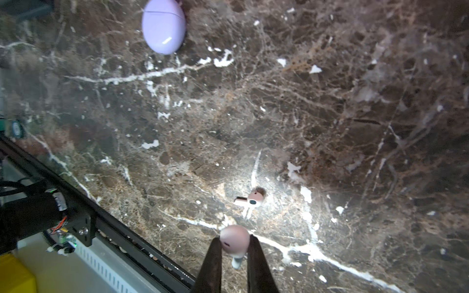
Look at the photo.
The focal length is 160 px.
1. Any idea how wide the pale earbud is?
14 mm
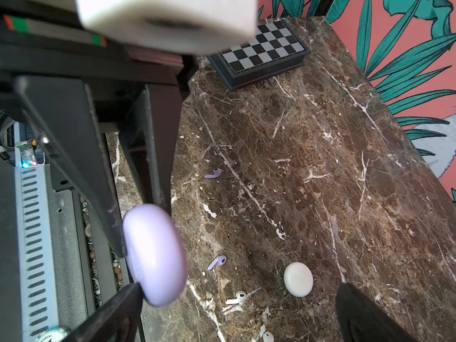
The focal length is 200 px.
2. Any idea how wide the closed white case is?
51 mm
